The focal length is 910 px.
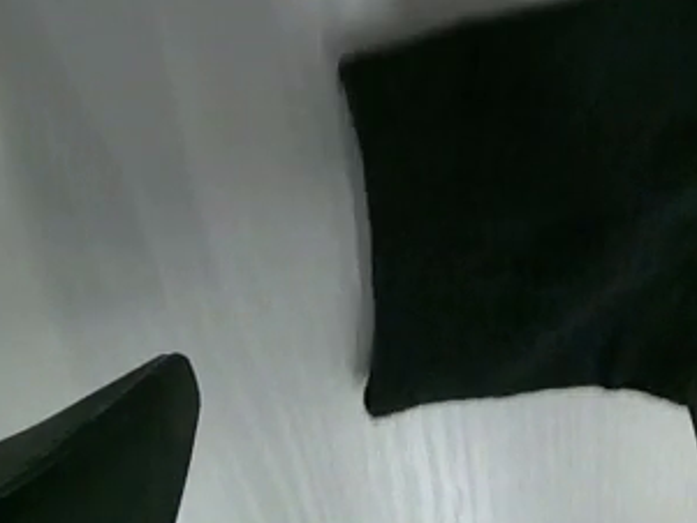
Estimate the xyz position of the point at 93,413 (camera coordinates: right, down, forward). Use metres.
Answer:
(-0.031, 0.019, 0.117)

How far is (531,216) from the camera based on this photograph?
0.167 meters

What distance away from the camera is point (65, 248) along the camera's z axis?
158mm

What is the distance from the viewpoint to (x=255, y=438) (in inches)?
7.38

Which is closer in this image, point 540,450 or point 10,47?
point 10,47

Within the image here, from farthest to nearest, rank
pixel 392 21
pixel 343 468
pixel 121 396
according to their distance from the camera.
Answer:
pixel 343 468 → pixel 392 21 → pixel 121 396

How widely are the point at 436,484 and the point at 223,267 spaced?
7.5 cm

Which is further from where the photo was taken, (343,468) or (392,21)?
(343,468)

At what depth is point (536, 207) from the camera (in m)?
0.166

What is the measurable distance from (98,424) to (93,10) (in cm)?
6.3

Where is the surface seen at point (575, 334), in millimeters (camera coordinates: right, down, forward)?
(47, 15, 184)

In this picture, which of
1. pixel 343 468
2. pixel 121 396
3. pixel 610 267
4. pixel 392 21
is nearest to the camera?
pixel 121 396

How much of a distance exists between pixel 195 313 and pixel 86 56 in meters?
0.050

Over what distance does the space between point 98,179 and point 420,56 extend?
5.6 centimetres

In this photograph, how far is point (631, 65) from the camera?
0.156 meters

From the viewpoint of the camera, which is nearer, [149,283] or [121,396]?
[121,396]

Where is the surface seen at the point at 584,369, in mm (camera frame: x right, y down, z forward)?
(51, 23, 190)

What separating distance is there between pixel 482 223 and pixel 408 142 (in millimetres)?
22

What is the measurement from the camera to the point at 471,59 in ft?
0.495

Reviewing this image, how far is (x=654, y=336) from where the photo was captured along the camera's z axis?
0.617ft

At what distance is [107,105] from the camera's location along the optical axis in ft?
0.483

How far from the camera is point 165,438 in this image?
0.438 ft

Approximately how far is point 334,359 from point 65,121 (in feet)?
0.221
